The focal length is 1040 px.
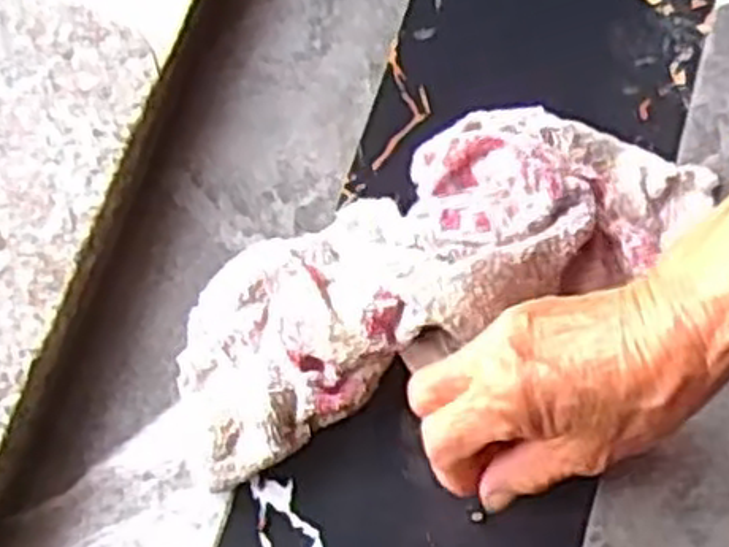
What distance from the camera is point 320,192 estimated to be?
504 millimetres

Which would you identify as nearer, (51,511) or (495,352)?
(495,352)

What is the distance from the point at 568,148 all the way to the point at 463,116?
5.2 centimetres

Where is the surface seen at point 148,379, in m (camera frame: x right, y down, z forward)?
(-0.099, 0.049, 0.473)

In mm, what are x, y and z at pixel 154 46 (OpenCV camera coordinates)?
(-101, -109, 494)

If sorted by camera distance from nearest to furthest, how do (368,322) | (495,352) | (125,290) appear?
(495,352), (368,322), (125,290)

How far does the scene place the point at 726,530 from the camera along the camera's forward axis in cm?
45.5

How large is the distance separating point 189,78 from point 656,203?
238 millimetres

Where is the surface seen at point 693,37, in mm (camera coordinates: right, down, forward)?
(164, -118, 533)

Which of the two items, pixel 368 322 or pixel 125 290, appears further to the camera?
pixel 125 290

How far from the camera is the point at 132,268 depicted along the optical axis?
495 millimetres

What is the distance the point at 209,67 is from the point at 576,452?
270 millimetres

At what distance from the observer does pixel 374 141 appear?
513 mm

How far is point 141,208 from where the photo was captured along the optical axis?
1.652 feet

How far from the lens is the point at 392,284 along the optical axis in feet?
1.43

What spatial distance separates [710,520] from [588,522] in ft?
0.17

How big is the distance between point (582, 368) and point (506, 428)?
0.04 metres

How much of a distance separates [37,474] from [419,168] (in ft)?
0.74

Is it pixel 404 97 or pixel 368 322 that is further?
pixel 404 97

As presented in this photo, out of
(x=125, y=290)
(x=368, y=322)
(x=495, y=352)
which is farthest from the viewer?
(x=125, y=290)

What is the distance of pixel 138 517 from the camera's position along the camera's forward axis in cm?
45.4

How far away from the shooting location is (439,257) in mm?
435

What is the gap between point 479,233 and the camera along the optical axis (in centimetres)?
44.8
